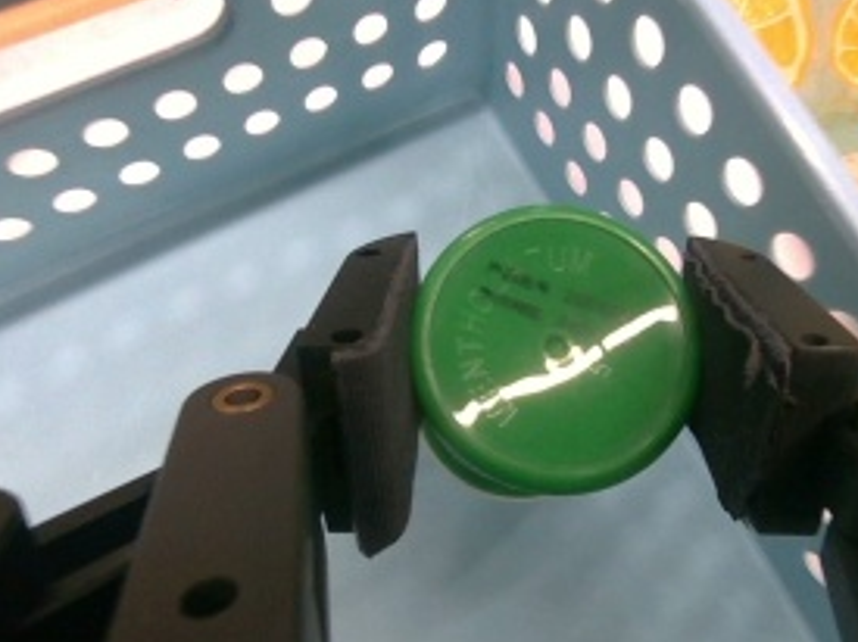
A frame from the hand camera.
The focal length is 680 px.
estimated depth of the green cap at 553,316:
9.0 centimeters
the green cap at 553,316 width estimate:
3.8 centimeters
